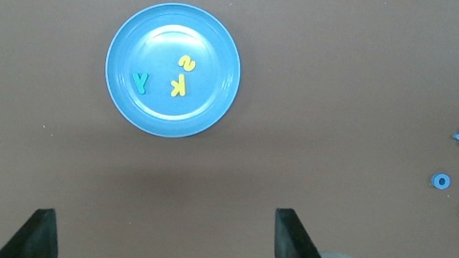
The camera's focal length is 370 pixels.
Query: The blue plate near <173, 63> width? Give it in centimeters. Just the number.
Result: 19.6
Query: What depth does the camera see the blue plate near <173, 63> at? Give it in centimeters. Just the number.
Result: 56.0
